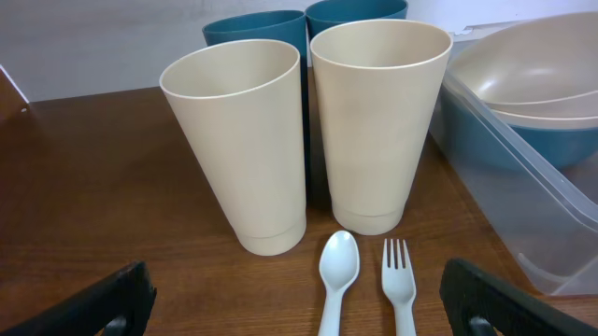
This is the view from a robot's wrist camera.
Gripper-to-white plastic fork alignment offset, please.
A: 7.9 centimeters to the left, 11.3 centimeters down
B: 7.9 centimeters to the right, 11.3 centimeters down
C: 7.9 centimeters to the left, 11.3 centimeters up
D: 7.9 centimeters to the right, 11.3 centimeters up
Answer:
B
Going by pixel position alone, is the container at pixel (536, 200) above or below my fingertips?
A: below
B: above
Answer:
B
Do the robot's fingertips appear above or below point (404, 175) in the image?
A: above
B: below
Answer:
B
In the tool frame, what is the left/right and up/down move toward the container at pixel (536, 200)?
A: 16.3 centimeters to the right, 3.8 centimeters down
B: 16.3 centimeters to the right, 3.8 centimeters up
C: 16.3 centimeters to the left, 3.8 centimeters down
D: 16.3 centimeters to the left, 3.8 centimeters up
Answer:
A
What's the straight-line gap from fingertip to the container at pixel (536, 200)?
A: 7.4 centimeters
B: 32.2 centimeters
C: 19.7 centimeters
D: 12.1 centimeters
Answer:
C
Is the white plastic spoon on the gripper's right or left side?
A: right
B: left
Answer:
A
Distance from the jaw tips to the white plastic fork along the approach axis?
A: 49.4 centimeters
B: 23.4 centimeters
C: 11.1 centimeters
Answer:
C
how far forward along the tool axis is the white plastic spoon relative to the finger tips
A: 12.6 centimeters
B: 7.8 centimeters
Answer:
A
